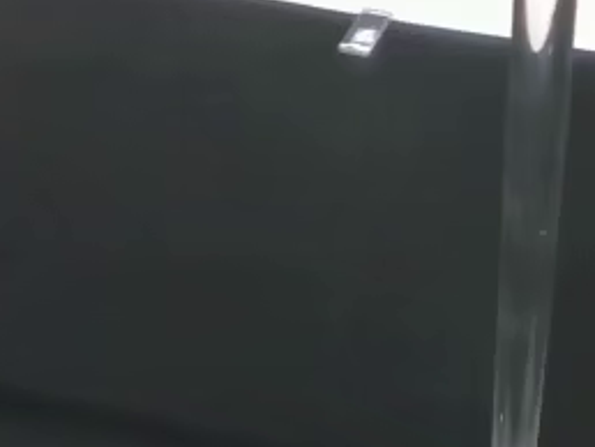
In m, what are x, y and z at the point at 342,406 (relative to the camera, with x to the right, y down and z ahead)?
(0.019, 0.079, 0.603)

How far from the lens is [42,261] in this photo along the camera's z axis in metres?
0.689

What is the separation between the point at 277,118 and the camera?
2.542 feet

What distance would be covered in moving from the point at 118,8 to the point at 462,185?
26.1cm

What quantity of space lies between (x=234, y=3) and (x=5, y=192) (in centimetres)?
20.9

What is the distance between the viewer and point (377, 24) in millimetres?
845

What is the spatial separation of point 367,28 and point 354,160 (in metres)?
0.130

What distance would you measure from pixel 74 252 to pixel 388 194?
0.511 feet

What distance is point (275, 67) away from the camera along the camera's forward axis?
813 mm

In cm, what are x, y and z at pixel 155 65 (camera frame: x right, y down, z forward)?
(-7.8, -8.7, 81.8)

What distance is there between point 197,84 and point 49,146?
0.301 ft

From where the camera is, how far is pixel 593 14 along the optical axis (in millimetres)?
830

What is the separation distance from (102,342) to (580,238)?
23.3 cm

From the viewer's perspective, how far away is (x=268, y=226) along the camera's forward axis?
2.300ft

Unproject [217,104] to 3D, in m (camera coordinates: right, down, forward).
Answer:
(-0.042, -0.064, 0.787)

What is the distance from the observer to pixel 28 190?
2.404ft

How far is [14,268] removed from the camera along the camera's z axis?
685 millimetres

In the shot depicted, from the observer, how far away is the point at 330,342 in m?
0.634
